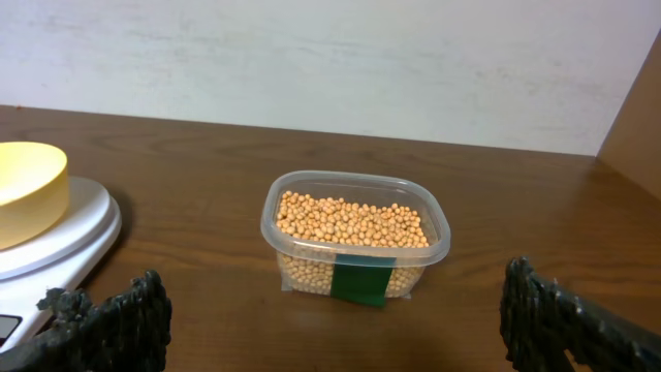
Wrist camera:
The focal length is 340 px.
(1) After a 34 centimetres push forward along its pointing axis, is the end effector still shy of the green label? Write 1 for yes and 0 for no.
Solution: 0
(2) Which one is the hand closer to, the scale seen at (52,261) or the pale yellow round bowl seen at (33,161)?
Solution: the scale
(3) Operator check: the green label left or right of TCP?
Solution: right
